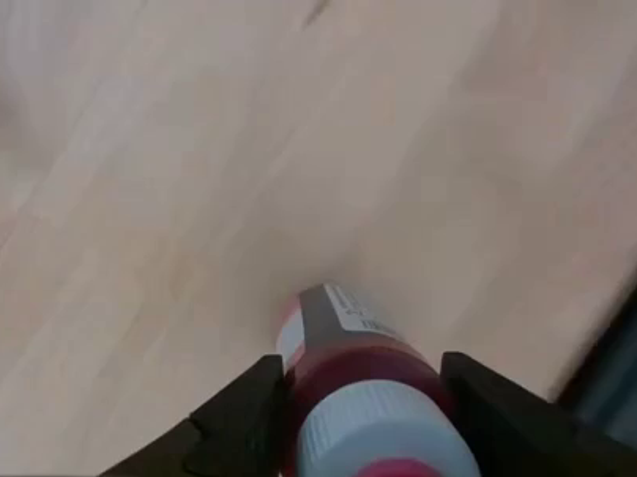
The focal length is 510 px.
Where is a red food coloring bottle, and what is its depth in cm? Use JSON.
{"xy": [366, 411], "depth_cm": 7.5}
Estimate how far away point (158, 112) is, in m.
0.159
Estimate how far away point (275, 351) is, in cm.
17.6
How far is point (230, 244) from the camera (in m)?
0.168
